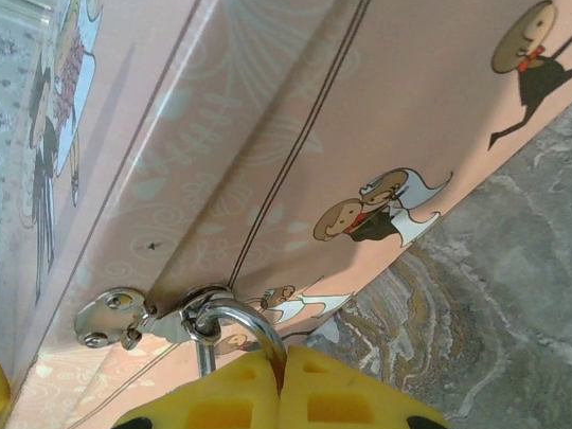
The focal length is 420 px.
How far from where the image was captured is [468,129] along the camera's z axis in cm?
8.7

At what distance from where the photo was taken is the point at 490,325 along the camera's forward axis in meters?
0.10

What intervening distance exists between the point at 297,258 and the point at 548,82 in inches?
2.56

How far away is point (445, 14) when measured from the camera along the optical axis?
63mm

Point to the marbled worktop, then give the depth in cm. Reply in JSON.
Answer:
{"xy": [506, 281], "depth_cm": 9.9}

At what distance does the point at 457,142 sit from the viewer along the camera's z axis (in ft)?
0.29

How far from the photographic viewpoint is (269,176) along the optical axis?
2.89 inches

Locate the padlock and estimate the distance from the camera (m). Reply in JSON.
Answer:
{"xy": [249, 319], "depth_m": 0.087}

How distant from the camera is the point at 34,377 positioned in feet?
0.32

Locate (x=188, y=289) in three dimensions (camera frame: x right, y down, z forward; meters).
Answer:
(-0.021, 0.016, 0.090)

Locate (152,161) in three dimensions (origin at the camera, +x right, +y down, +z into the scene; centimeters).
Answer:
(-2.0, -0.8, 6.1)

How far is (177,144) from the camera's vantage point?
0.198 ft

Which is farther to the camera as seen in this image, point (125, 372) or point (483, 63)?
point (125, 372)

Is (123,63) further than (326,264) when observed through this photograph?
No

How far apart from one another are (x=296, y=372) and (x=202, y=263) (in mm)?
28

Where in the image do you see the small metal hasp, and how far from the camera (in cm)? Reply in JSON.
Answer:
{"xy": [115, 317], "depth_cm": 8.4}

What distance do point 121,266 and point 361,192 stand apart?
0.166ft

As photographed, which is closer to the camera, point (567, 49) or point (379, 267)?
point (567, 49)

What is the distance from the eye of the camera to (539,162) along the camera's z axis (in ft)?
0.32
